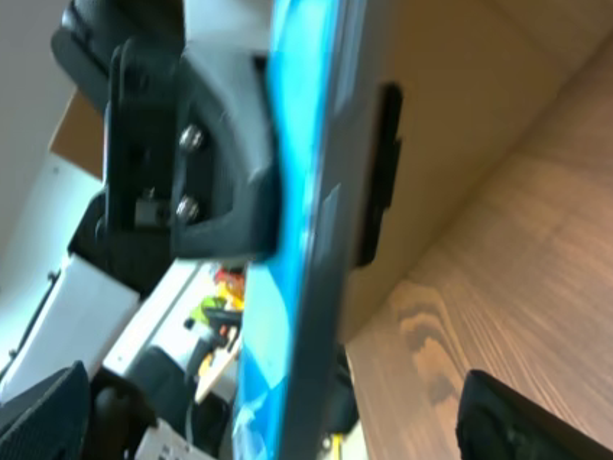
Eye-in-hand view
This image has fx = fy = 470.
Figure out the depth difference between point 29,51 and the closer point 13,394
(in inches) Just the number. 87.3
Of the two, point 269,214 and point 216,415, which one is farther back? point 216,415
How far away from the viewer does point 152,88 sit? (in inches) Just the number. 5.6
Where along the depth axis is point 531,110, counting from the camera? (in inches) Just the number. 34.3
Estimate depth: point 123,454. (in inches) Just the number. 15.3
